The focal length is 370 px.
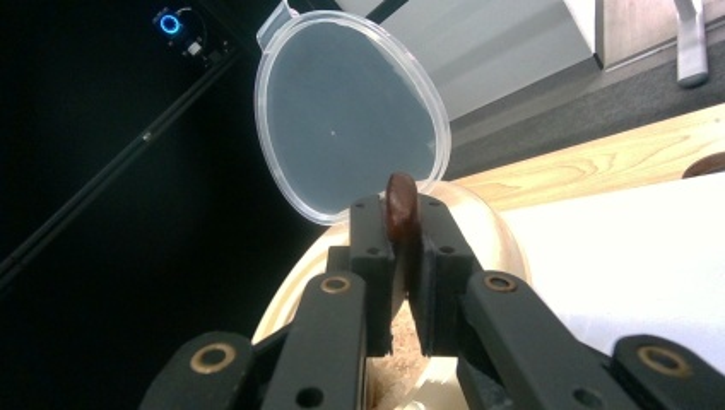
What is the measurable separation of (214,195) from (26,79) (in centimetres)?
53.6

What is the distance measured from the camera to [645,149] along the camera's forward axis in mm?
349

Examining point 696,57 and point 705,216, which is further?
point 696,57

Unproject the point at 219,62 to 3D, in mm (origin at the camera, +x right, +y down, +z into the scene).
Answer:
(-485, -486, 1264)

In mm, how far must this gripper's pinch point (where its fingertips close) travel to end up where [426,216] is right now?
18

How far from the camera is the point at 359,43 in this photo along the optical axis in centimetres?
19.2

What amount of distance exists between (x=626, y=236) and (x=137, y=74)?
1.26 m

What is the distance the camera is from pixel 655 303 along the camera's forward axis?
0.800ft

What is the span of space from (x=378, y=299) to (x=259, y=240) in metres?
1.23

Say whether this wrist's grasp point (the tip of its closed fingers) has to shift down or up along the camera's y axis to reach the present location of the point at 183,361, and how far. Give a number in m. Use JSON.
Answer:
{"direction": "down", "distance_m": 0.017}

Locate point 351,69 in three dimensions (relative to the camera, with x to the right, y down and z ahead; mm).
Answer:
(-6, -75, 206)

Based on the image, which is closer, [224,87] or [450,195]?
[450,195]

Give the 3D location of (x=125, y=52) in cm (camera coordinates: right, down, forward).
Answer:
(-69.9, -45.2, 109.2)

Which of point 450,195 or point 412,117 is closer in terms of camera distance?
point 412,117

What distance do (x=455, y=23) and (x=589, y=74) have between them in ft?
1.92

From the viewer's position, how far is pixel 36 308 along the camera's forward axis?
872 mm

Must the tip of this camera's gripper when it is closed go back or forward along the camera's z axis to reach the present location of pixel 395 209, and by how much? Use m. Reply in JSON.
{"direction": "back", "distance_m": 0.022}

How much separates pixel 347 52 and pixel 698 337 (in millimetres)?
262

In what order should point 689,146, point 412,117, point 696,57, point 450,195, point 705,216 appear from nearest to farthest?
point 412,117 < point 450,195 < point 705,216 < point 689,146 < point 696,57

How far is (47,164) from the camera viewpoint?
93.1 cm

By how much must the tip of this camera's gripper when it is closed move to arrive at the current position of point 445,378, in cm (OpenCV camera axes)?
(2.3, 6.0, 2.9)

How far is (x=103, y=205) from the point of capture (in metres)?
0.99

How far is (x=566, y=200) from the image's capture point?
13.78 inches

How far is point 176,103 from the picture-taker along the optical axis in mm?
1158

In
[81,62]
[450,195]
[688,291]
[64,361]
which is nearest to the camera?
[450,195]

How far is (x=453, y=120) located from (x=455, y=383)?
2036 mm

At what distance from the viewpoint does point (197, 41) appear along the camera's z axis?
48.62 inches
